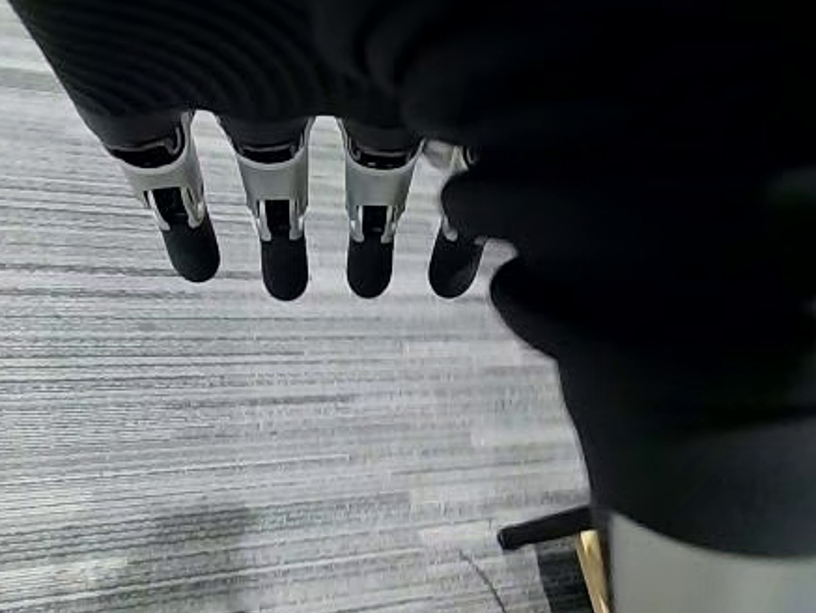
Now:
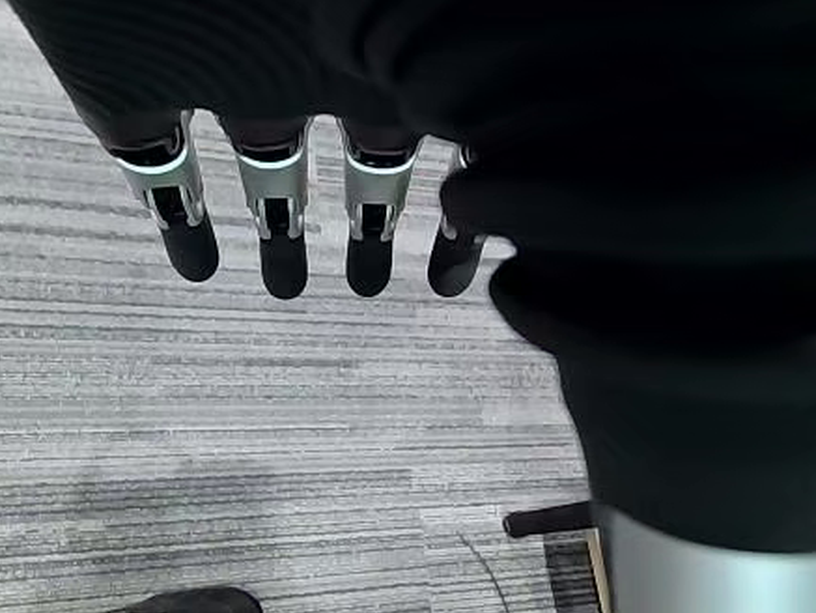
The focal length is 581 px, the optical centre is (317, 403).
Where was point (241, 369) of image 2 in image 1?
[247, 409]
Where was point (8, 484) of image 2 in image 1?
[37, 529]
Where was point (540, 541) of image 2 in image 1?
[533, 551]
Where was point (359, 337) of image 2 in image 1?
[353, 373]
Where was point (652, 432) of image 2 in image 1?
on the gripper
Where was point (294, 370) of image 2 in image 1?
[295, 407]
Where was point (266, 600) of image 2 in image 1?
out of view
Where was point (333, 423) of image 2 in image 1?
[334, 453]
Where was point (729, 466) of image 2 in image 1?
on the gripper
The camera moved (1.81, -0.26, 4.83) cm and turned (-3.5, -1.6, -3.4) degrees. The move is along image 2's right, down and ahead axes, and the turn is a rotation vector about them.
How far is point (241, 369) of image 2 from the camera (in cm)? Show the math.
Same point in image 1: (247, 409)
Lens distortion: small
Corrected for the turn = (247, 409) rotated by (3.5, 1.6, 3.4) degrees = (264, 370)
Parallax in x = 264 - 241 = 23 px
Pixels from centre = 264 - 317 = -53 px
Depth = (focal length · move right - pixels from centre · move ahead) / parallax = (581 · 1.81 - (-53) · 4.83) / 23 = (1051.61 - (-255.99)) / 23 = 1307.6 / 23 = 56.9 cm
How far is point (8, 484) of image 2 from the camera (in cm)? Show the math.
Same point in image 1: (37, 529)
Lens distortion: small
Corrected for the turn = (37, 529) rotated by (3.5, 1.6, 3.4) degrees = (54, 475)
Parallax in x = 54 - 8 = 46 px
Pixels from centre = 54 - 317 = -263 px
Depth = (focal length · move right - pixels from centre · move ahead) / parallax = (581 · 1.81 - (-263) · 4.83) / 46 = (1051.61 - (-1270.29)) / 46 = 2321.9 / 46 = 50.5 cm
